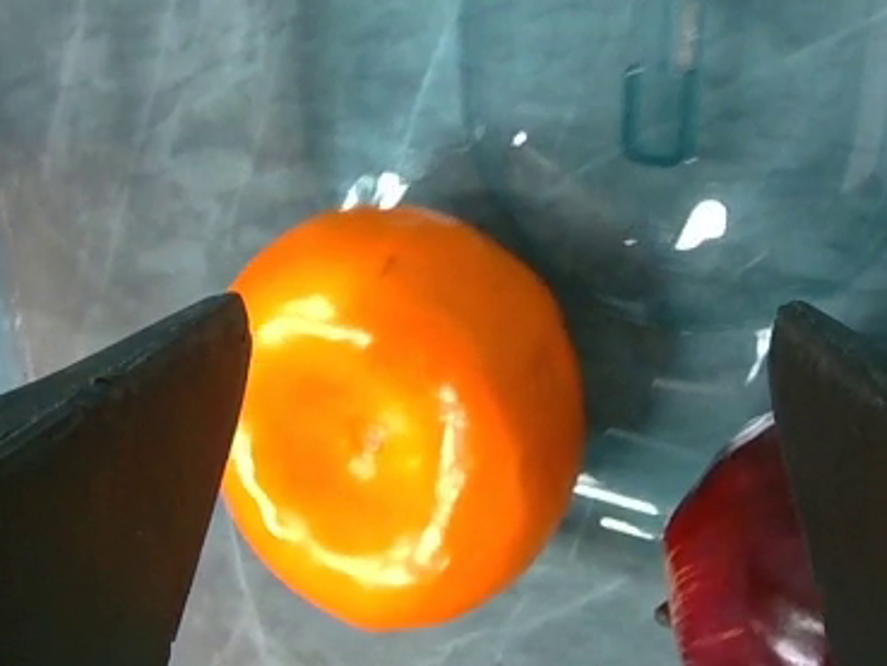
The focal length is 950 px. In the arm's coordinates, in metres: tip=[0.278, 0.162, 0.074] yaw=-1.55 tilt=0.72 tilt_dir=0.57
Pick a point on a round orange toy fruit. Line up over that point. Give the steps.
Round orange toy fruit: at (412, 426)
Going straight down, the gripper lands at: (635, 218)
Offset right in the picture ≈ -0.021 m
Offset up in the picture ≈ -0.026 m
Picture right, in the arm's axes = (cos(yaw), sin(yaw)) = (cos(-1.55), sin(-1.55)) = (0.021, -1.000)
Picture up, in the arm's axes = (-sin(yaw), cos(yaw)) = (1.000, 0.021)
Move = offset right · picture right + offset up · picture up = -0.021 · (0.021, -1.000) + (-0.026) · (1.000, 0.021) = (-0.026, 0.020) m
Target = tip + move = (0.278, 0.162) + (-0.026, 0.020) = (0.252, 0.182) m
Length of the move = √((-0.026)² + 0.020²) = 0.033 m
Lined up before moving (within 0.02 m)? 0.033 ≥ 0.02, so no
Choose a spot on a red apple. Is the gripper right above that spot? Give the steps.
Red apple: at (743, 599)
Going straight down, the gripper lands at: (635, 218)
Offset right in the picture ≈ 0.039 m
Offset up in the picture ≈ -0.045 m
Picture right, in the arm's axes = (cos(yaw), sin(yaw)) = (cos(-1.55), sin(-1.55)) = (0.021, -1.000)
Picture up, in the arm's axes = (-sin(yaw), cos(yaw)) = (1.000, 0.021)
Move = offset right · picture right + offset up · picture up = 0.039 · (0.021, -1.000) + (-0.045) · (1.000, 0.021) = (-0.044, -0.040) m
Target = tip + move = (0.278, 0.162) + (-0.044, -0.040) = (0.234, 0.122) m
Length of the move = √((-0.044)² + (-0.040)²) = 0.059 m
Lined up (within 0.02 m)? 0.059 ≥ 0.02, so no
